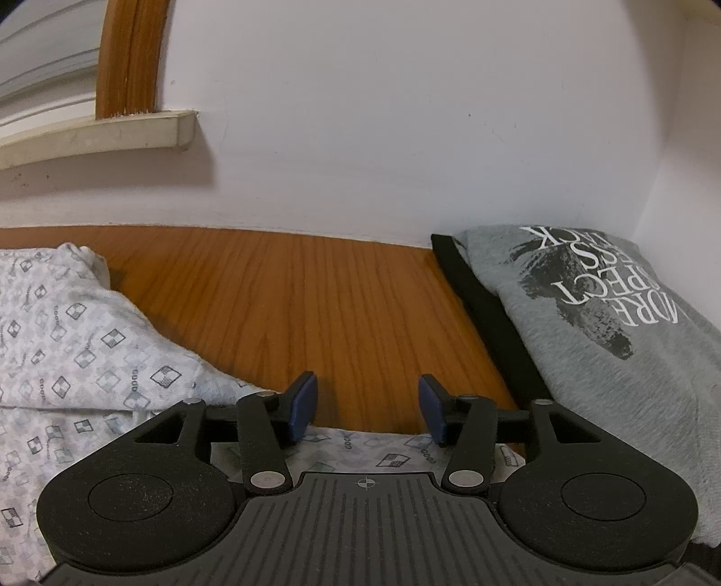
Prompt: What's the distance to the spot at pixel (289, 241) from the camera position? Give it in mm.
Response: 299 mm

Prompt: What's the depth to the spot at pixel (131, 105)? Give it in mm.
Response: 199 mm

Prompt: Tell me the distance from the camera to the spot at pixel (238, 75). Give it in mm.
Response: 221 mm

Prompt: what is distance of the spot at pixel (369, 418) to the camera
Give it in mm.
Response: 164 mm

Prompt: Camera distance of the spot at pixel (400, 16)? Give it in mm.
Response: 212 mm

